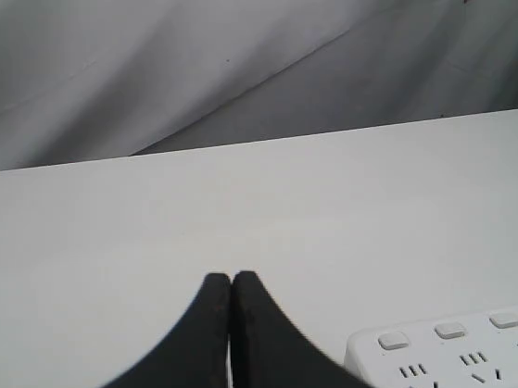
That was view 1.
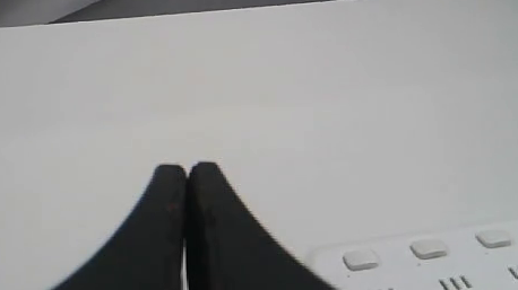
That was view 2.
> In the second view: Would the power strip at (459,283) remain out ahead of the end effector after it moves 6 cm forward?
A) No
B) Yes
B
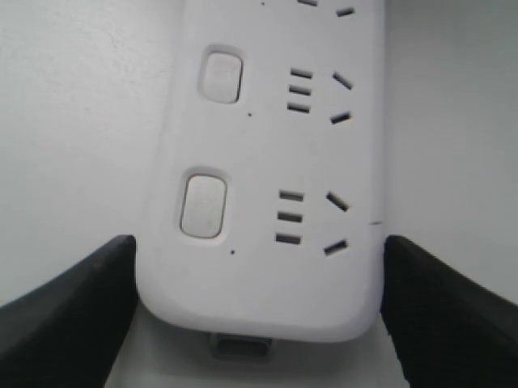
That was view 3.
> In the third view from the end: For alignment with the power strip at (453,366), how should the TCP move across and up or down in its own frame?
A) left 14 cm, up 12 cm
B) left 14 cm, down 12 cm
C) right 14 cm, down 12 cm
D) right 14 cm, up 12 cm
C
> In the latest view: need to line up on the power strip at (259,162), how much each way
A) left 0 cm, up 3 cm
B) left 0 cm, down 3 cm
A
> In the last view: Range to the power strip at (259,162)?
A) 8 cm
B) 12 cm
B
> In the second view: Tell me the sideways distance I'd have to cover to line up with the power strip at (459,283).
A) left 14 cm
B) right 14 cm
B
